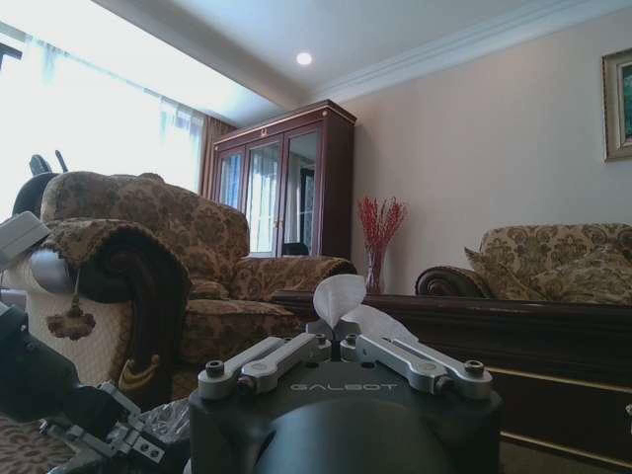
Operator: Depth to pixel (x=186, y=361), please. Answer in centimetres. A rough figure will do. Number only.
Robot: 111
Operator: What's the depth of pixel (x=424, y=69) in this frame in centimetres? A rough figure will do. Number only.
Robot: 302
Operator: Would you say pixel (x=629, y=165) is behind pixel (x=353, y=110), depth-wise, from the camera's view?
Robot: no
Operator: What's the depth of pixel (x=569, y=59) in this frame in centimetres? A rough figure will do. Number only.
Robot: 237
Operator: Work out how far pixel (x=406, y=268) is from the camera's viewpoint. Answer in centimetres. A rough figure will do. Number only.
Robot: 290
Operator: Pixel (x=406, y=268) to pixel (x=100, y=50), how far in centimetres? A rough figure will do. Number only.
Robot: 288
